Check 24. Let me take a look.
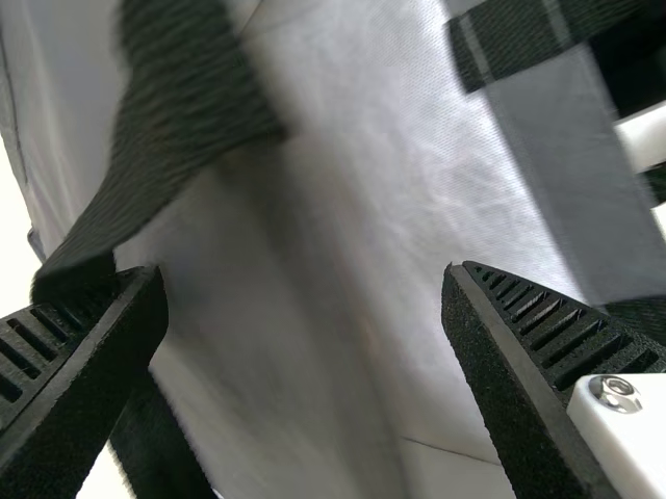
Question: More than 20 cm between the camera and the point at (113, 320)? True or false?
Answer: False

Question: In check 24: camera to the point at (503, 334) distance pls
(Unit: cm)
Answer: 8.2

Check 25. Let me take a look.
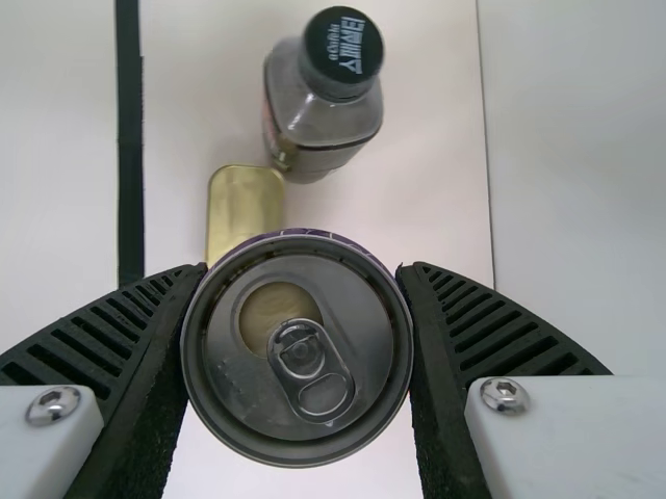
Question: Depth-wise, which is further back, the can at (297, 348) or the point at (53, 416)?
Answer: can at (297, 348)

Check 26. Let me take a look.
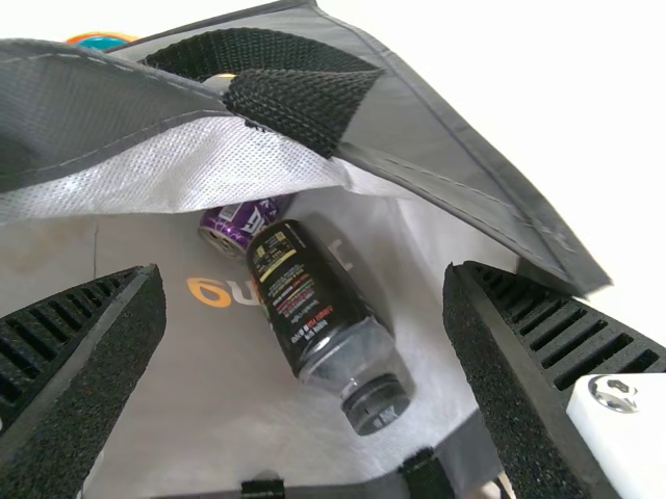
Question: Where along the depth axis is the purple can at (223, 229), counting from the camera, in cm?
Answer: 32.8

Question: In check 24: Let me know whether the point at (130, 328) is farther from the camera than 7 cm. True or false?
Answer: True

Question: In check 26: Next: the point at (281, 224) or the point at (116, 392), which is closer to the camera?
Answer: point at (116, 392)

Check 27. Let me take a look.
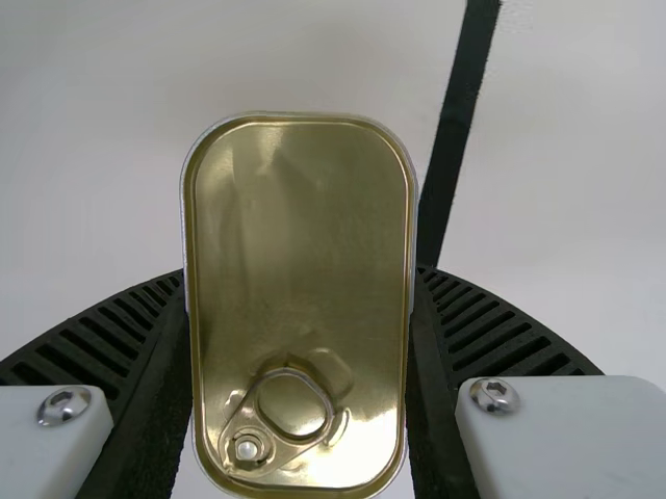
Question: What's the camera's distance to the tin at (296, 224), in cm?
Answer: 9.3

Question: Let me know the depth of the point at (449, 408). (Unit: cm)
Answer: 6.9

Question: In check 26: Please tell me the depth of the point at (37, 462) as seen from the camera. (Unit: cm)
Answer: 6.1

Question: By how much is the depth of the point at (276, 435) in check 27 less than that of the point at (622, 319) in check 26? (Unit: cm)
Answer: 18.9

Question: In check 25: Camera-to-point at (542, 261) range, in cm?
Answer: 32.1

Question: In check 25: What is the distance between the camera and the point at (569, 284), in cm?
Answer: 29.5

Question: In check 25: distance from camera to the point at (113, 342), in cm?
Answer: 8.4

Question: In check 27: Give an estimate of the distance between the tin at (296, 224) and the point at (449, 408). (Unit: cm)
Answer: 4.9

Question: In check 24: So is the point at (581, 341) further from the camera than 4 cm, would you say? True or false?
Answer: True

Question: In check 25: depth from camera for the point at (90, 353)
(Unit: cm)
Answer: 8.0

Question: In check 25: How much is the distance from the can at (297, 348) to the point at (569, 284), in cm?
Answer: 26.9

